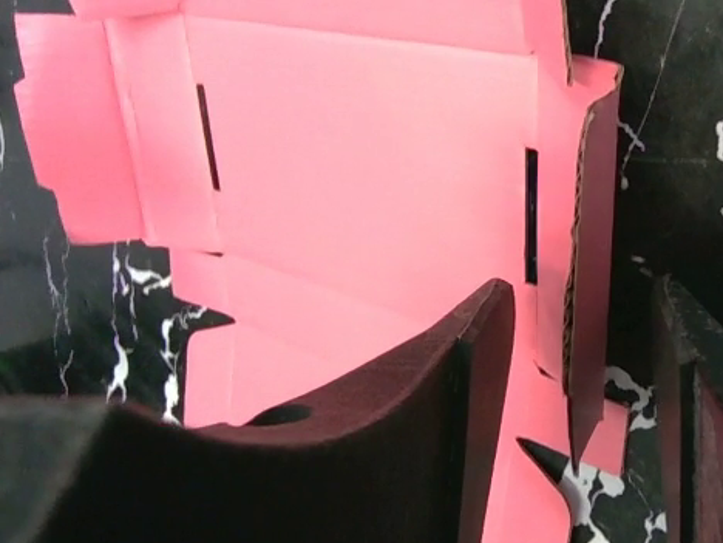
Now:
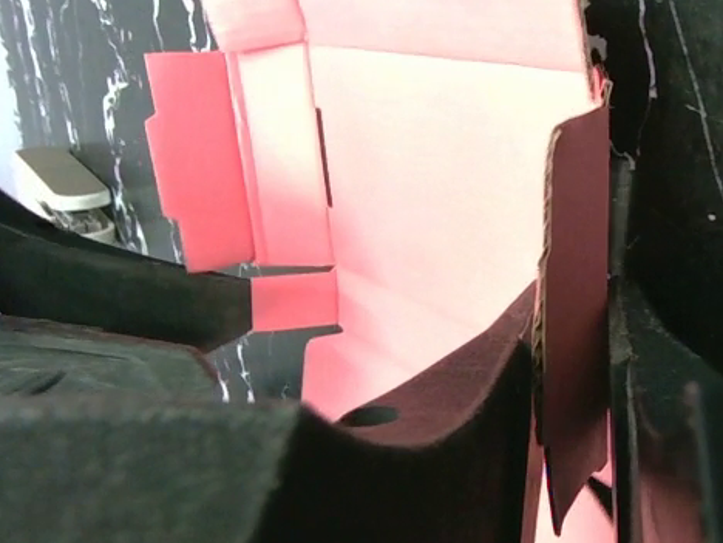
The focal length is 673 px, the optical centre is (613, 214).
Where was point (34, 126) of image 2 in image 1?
out of view
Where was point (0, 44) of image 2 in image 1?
out of view
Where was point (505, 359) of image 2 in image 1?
on the gripper
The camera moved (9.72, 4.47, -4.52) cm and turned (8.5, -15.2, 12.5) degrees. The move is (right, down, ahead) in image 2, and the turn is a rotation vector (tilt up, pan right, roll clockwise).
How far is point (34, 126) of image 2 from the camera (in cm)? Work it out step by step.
Match in image 1: out of view, so can't triangulate
Estimated depth ≈ 50.6 cm
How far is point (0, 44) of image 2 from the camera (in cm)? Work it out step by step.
Match in image 1: out of view, so can't triangulate
Estimated depth ≈ 52.6 cm
